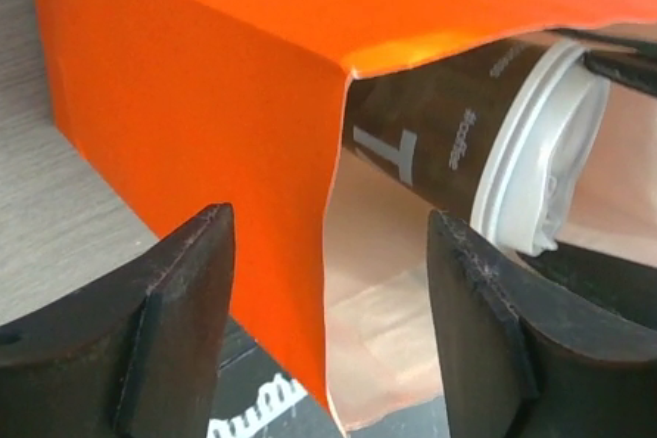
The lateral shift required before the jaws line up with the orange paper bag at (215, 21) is 3 cm to the left.
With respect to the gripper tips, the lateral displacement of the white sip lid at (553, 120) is 8 cm to the right.
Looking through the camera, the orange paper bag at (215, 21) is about 18 cm away.
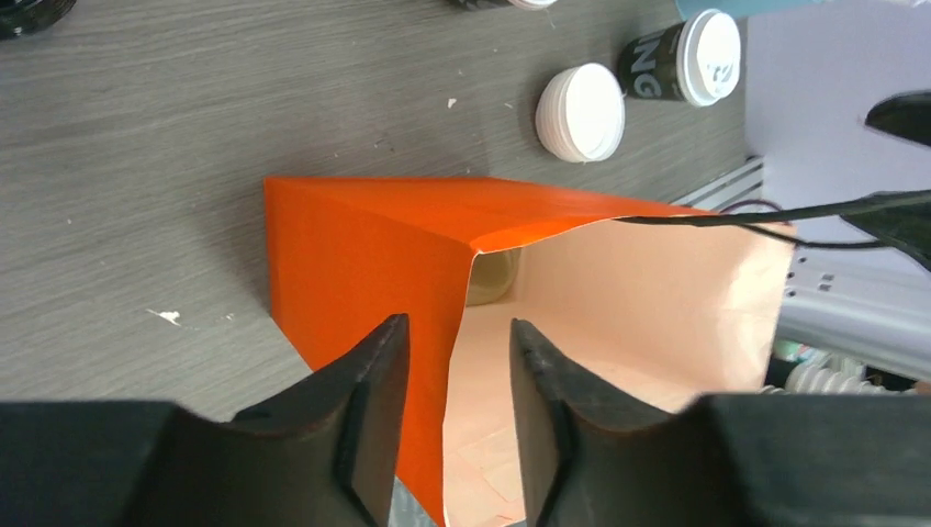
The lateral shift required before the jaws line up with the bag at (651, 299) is 13 cm to the right.
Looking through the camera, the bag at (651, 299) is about 32 cm away.
